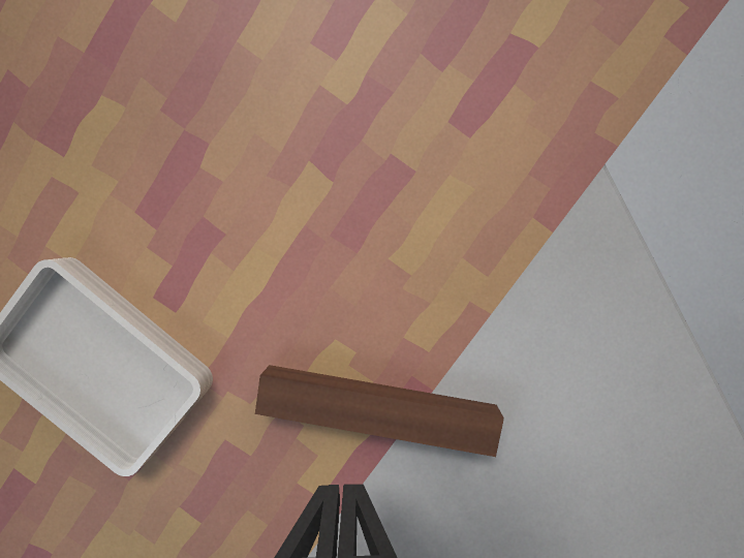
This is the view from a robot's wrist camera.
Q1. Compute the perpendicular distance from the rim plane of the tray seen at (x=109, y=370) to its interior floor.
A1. About 0.8 centimetres.

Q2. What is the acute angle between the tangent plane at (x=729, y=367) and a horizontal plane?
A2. About 0°.

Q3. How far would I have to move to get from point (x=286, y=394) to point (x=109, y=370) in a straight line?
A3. About 6.7 centimetres.

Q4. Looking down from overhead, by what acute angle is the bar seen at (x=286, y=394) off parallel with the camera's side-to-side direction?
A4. About 9°.

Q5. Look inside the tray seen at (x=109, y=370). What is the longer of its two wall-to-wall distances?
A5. About 6.4 centimetres.

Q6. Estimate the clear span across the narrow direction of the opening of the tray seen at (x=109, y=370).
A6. About 4.1 centimetres.

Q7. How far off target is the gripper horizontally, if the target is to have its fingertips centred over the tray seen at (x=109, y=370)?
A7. About 9.2 centimetres.

